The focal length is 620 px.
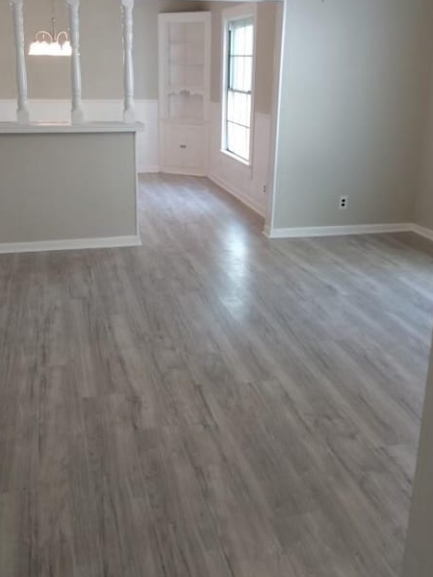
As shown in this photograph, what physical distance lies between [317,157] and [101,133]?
6.48 feet

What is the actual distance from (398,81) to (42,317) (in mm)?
3868

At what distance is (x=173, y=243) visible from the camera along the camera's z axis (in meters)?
5.52

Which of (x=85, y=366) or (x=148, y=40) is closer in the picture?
(x=85, y=366)

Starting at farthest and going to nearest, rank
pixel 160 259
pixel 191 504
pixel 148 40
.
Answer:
pixel 148 40
pixel 160 259
pixel 191 504

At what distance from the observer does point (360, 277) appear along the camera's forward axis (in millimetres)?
4863

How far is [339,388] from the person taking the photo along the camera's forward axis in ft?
10.6

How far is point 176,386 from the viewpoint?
319cm

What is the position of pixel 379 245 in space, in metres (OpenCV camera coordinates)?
(1.49, -0.40, 5.68)

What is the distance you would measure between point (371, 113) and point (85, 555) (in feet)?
15.5

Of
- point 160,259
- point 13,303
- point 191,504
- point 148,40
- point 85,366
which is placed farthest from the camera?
point 148,40

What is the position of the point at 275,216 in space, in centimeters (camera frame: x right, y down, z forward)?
(55, -67, 573)

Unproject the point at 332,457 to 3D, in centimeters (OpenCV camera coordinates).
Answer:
(49, 71, 267)

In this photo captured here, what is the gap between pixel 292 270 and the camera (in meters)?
4.95

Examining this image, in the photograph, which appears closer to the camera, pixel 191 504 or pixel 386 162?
pixel 191 504

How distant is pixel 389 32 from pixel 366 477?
432 cm

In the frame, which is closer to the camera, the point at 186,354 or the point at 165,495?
the point at 165,495

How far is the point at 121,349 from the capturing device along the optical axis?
355cm

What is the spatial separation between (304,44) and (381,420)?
3593mm

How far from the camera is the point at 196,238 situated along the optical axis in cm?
569

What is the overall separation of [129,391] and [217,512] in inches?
37.9

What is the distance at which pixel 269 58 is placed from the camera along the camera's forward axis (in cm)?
611

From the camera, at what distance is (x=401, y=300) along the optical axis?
175 inches
